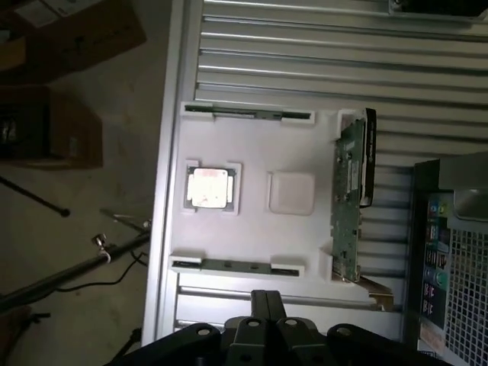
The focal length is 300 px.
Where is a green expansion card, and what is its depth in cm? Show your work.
Location: (353, 184)
Edges: (348, 279), (356, 119)
Apparent size = √((356 − 348)² + (279 − 119)²) = 160 px
Physical size ≈ 14.9 cm
Depth = focal length × physical size ÷ apparent size = 300 × 14.9 ÷ 160 = 27.9 cm
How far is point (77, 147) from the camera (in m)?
1.034
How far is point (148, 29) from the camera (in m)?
1.226
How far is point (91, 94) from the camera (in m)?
1.234
